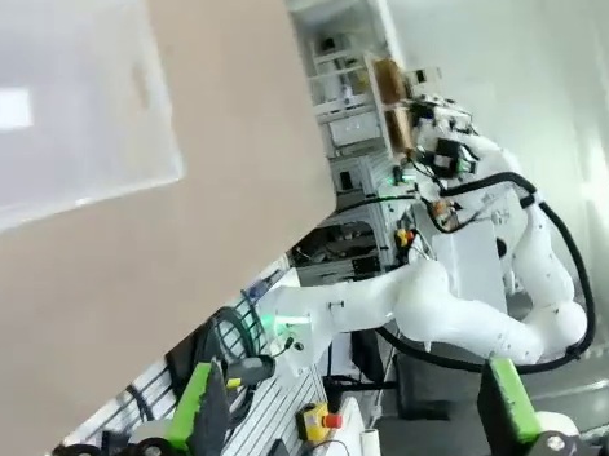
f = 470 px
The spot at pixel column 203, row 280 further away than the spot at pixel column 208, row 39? no
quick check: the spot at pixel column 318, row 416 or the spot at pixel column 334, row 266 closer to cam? the spot at pixel column 318, row 416
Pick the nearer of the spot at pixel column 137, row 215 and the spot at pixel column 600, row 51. the spot at pixel column 137, row 215
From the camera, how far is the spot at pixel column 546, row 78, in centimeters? ~365.3 centimetres
